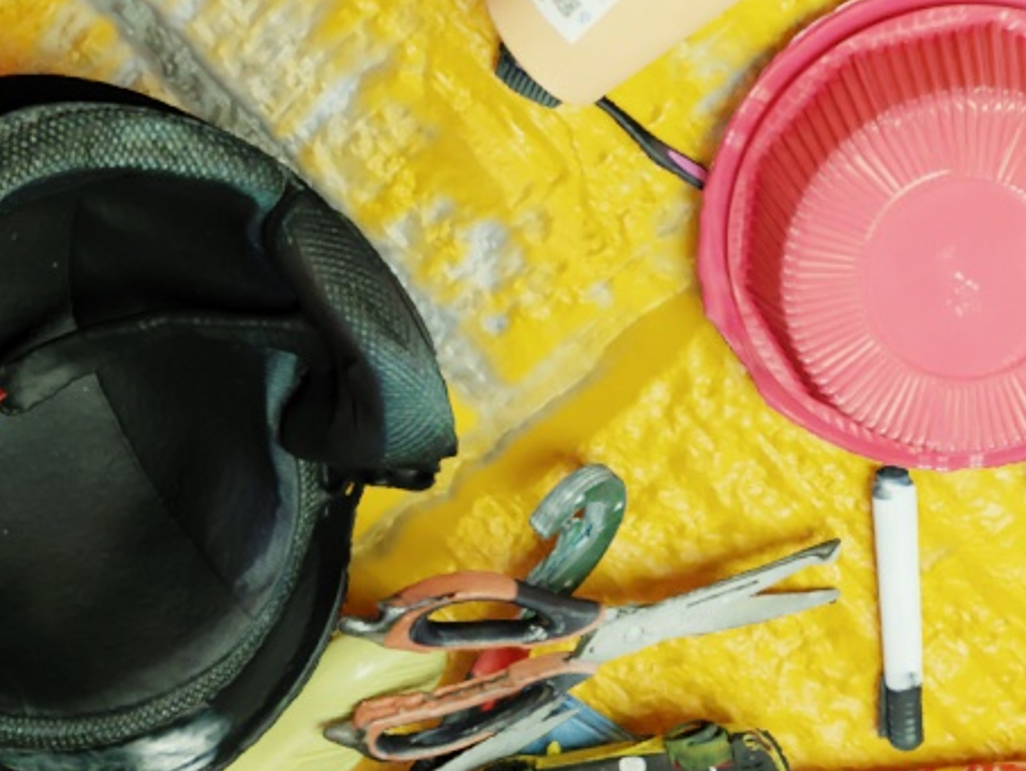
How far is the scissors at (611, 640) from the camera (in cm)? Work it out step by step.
Opposite edges: (333, 742), (836, 539)
Actual span across the view: about 22.0 cm
Span in pixels = sqrt((836 - 333)^2 + (742 - 539)^2) = 542 px
Focal length: about 2070 px
Depth = focal length * actual span / span in pixels = 2070 * 22.0 / 542 = 84.0 cm
